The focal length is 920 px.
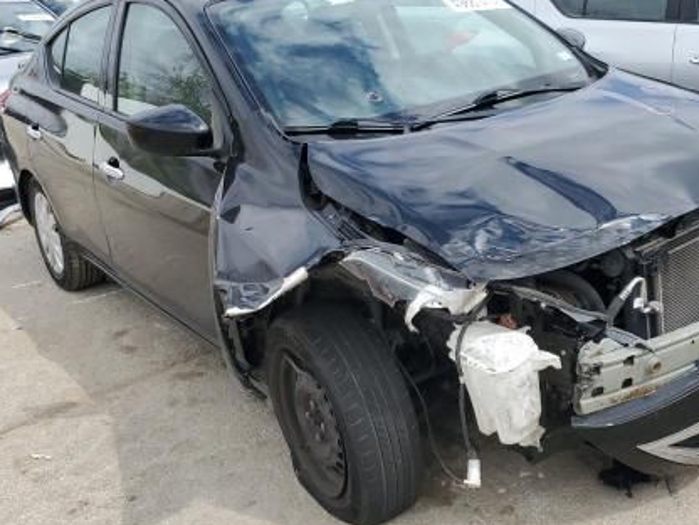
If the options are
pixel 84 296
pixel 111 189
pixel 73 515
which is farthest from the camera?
pixel 84 296

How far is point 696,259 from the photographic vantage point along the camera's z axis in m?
2.69

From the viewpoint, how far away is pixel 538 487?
9.86 ft

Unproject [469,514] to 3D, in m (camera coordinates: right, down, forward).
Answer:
(0.39, 0.80, 2.93)

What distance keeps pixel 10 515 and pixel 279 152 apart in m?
1.63

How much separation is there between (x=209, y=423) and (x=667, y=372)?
6.51 ft

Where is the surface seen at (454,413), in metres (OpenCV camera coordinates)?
(0.35, 0.49, 3.01)

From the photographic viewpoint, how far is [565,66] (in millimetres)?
3685

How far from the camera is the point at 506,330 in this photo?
2.38 metres

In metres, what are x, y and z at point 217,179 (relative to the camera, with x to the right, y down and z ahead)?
(-0.45, -0.29, 3.18)

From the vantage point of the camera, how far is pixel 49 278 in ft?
19.4

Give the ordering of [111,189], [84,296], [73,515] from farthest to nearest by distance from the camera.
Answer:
[84,296]
[111,189]
[73,515]

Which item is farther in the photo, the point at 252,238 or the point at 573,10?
the point at 573,10

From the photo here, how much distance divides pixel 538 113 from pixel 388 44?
66cm

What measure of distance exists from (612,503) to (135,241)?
2.24 metres

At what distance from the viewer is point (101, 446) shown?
3734 millimetres

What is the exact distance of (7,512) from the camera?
11.1 ft

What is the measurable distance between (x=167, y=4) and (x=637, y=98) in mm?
1840

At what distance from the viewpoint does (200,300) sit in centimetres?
353

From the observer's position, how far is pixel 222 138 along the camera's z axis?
317 centimetres

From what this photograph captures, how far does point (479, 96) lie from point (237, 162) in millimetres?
898

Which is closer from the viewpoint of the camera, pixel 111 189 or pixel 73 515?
pixel 73 515

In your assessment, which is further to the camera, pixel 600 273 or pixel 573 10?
pixel 573 10
